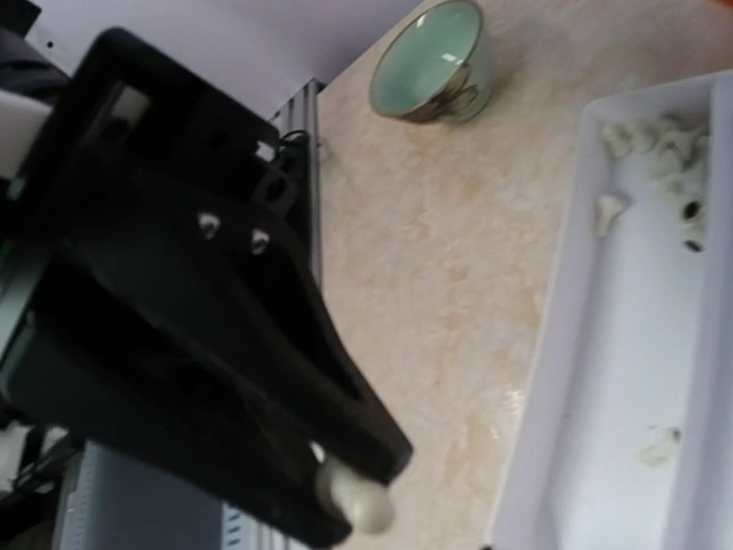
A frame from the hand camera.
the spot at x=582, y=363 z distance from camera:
0.311 m
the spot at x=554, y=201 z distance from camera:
0.379 m
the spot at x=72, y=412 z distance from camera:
0.109 m
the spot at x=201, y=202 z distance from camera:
0.136 m
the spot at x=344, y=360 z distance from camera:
0.130 m
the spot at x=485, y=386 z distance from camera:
0.356 m
